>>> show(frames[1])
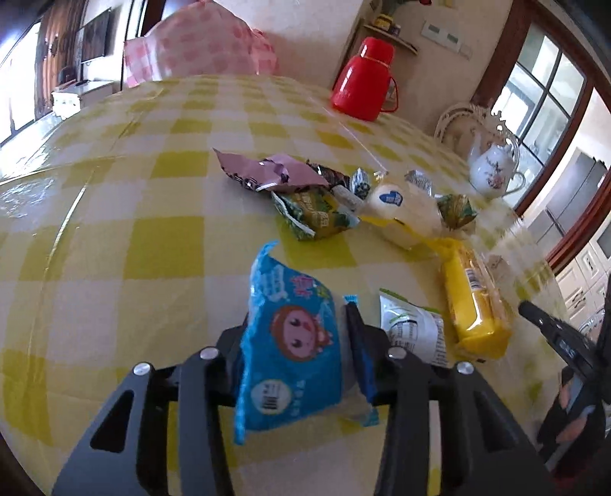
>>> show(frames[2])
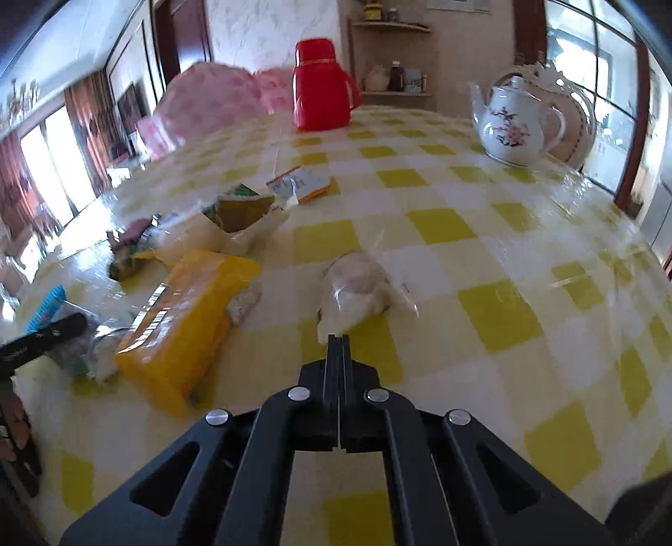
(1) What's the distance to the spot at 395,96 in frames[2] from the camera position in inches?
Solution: 38.4 inches.
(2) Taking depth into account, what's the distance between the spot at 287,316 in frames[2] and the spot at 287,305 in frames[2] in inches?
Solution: 0.4 inches.
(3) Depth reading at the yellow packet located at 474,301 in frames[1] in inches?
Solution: 5.7 inches.
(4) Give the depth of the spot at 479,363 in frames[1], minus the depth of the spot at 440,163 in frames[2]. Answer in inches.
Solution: -7.5 inches.
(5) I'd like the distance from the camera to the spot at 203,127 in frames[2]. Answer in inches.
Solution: 35.9 inches.
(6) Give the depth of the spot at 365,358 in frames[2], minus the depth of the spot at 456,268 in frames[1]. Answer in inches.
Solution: -1.2 inches.
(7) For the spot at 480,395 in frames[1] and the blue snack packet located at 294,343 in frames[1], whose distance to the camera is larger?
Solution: The blue snack packet located at 294,343 in frames[1].
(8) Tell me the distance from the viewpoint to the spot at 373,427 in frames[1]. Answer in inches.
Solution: 4.1 inches.
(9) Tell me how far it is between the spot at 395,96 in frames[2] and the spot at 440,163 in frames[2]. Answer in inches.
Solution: 37.1 inches.
